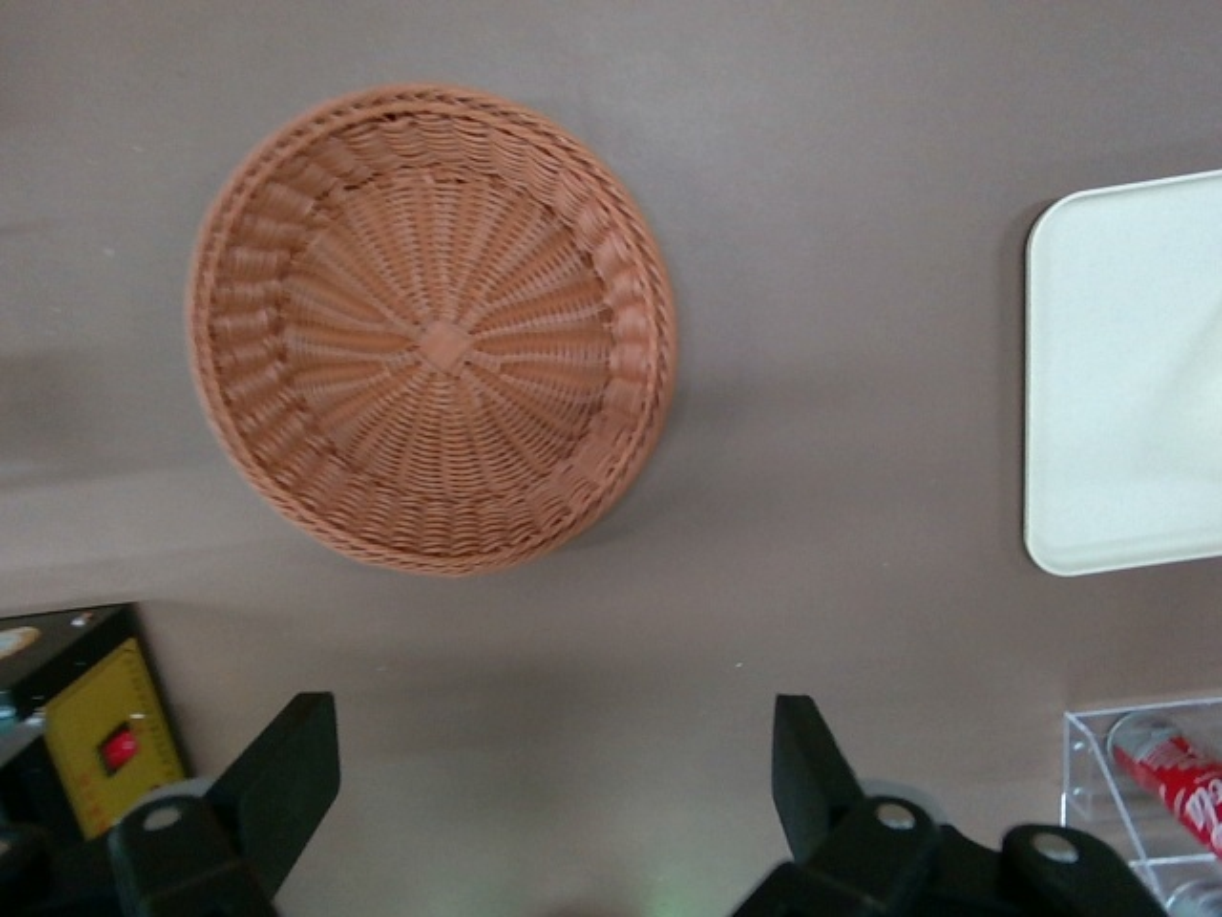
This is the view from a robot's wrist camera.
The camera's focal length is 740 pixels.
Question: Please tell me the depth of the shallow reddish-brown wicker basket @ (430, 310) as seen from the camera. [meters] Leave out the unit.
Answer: 0.484

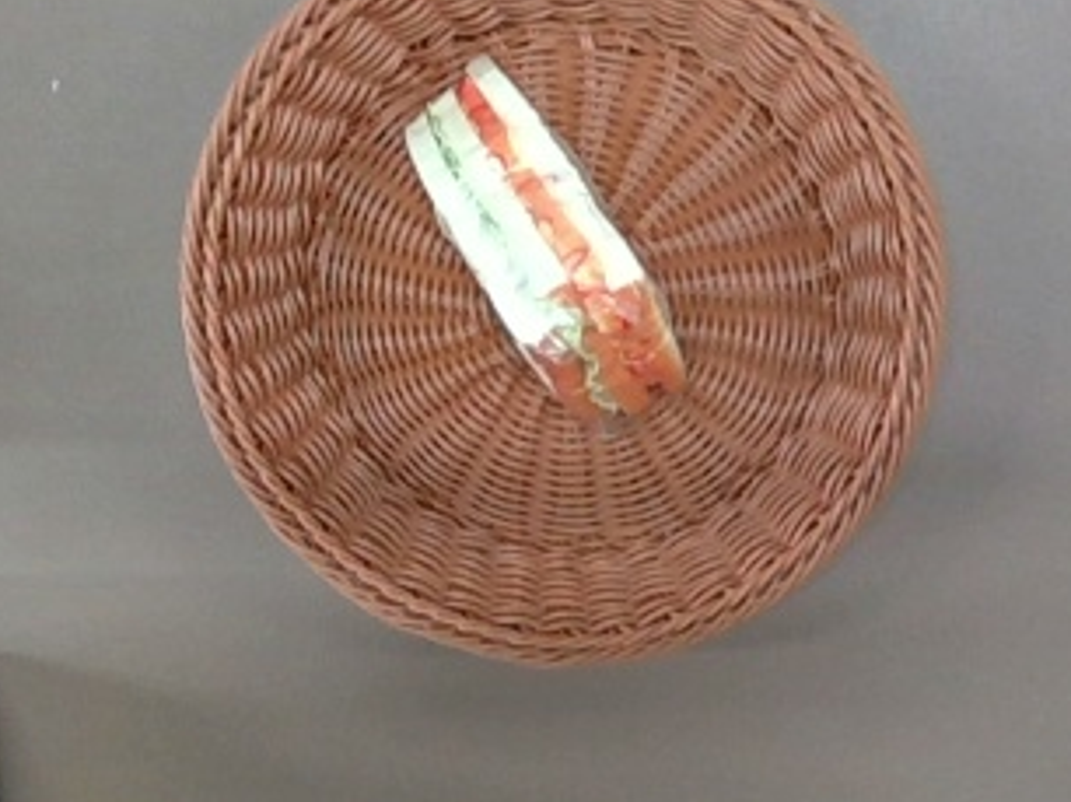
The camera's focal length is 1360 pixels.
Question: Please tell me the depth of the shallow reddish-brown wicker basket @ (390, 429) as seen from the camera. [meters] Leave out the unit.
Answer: 0.574

